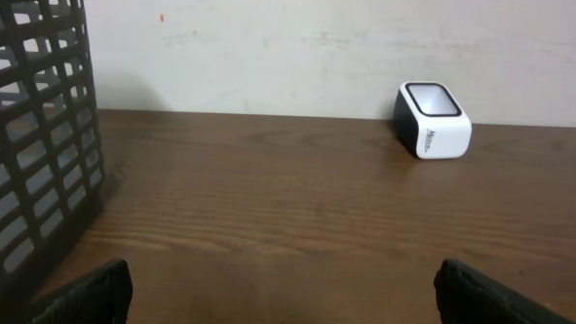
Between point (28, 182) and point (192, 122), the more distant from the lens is point (192, 122).
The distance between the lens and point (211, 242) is 32.8 centimeters.
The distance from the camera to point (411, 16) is 53.0 centimeters.
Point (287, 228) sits 35.2 centimeters from the camera.
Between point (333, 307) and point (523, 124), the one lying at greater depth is point (523, 124).
